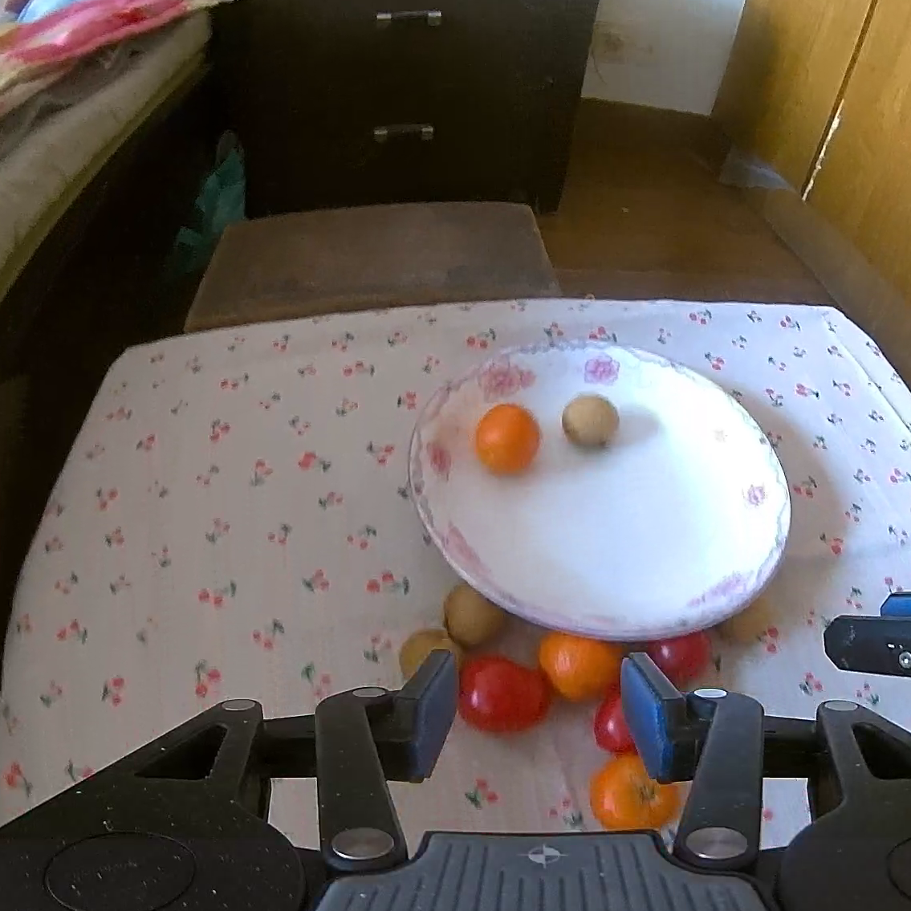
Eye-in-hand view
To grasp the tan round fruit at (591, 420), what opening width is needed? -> about 3.0 cm
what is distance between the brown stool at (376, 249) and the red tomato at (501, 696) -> about 36.3 cm
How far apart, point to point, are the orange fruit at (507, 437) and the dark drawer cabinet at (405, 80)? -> about 76.0 cm
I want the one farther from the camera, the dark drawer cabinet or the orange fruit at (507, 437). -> the dark drawer cabinet
